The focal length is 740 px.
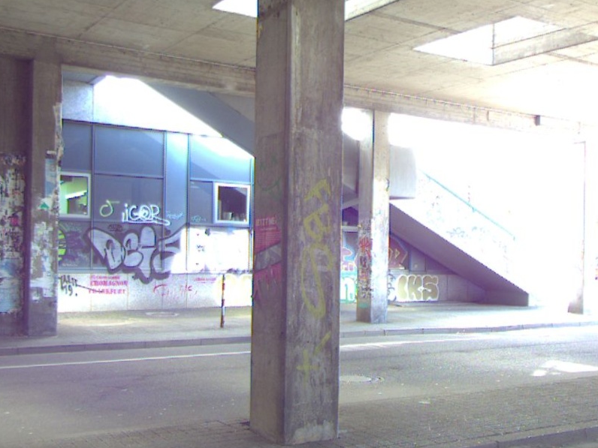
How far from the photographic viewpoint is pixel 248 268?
549 cm

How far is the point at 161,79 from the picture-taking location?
45.9 feet

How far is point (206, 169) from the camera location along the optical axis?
1794 centimetres

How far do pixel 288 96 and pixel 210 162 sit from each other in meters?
12.8

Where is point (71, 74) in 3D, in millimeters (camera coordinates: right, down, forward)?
(-4930, -3109, 16035)

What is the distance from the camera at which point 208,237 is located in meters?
17.9

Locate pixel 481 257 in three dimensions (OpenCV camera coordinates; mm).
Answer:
(5010, 905, 20362)

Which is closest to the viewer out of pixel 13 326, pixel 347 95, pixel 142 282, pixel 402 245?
pixel 13 326

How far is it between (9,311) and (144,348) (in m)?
2.70

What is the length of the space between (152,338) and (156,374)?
3573mm

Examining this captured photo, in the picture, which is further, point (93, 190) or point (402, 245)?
point (402, 245)

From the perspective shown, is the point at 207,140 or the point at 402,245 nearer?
the point at 207,140

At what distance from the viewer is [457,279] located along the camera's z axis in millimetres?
22367

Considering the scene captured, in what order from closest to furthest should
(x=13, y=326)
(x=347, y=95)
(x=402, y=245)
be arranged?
(x=13, y=326) < (x=347, y=95) < (x=402, y=245)

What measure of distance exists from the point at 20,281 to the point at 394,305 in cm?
945

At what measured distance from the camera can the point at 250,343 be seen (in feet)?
17.9

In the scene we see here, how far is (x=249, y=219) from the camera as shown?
18.2 ft

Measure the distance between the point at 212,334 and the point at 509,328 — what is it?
6267mm

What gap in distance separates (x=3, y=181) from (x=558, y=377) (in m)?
8.99

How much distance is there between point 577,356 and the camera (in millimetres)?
10490

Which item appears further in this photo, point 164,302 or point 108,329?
point 164,302

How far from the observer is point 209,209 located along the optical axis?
17952 millimetres

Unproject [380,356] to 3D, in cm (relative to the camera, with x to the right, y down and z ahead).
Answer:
(117, 184, 1066)
